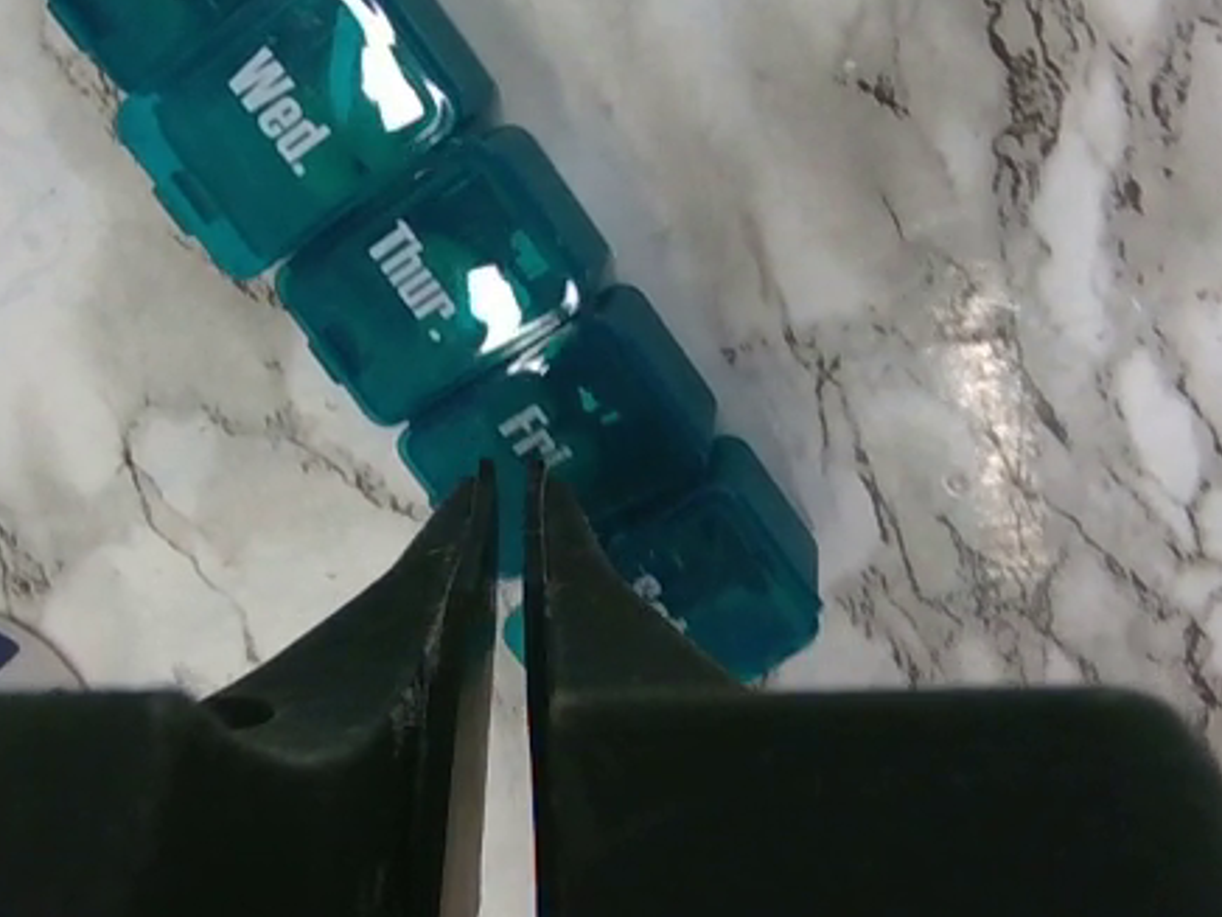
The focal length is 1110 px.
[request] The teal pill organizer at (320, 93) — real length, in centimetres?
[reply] 4.5 centimetres
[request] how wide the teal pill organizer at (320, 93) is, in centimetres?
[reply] 2.8 centimetres
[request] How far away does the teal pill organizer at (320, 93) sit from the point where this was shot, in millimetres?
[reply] 141 millimetres
